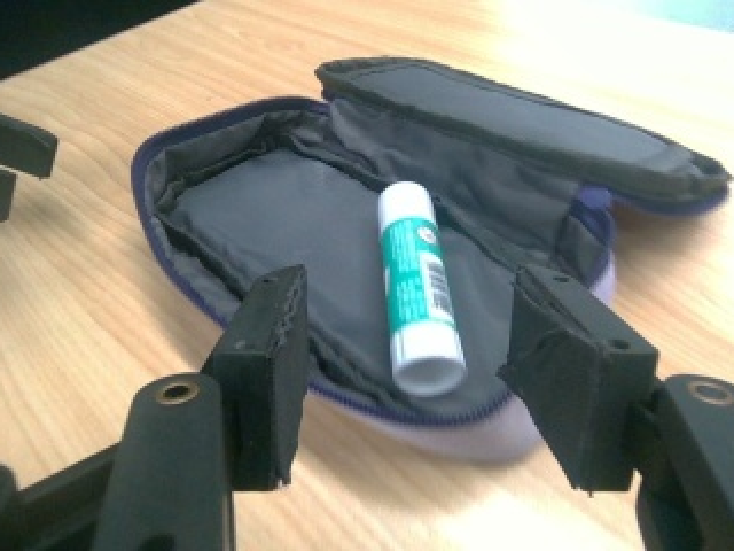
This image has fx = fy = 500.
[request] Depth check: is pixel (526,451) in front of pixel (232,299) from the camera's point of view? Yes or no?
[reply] Yes
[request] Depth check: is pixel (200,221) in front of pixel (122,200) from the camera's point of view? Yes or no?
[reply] Yes
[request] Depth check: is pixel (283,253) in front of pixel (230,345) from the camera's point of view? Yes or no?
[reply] No
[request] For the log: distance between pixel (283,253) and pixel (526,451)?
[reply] Around 13.5 centimeters
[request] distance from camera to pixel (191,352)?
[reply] Around 21.3 centimeters
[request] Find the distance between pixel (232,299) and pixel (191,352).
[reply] Around 2.8 centimeters
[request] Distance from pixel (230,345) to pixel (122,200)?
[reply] Around 25.4 centimeters
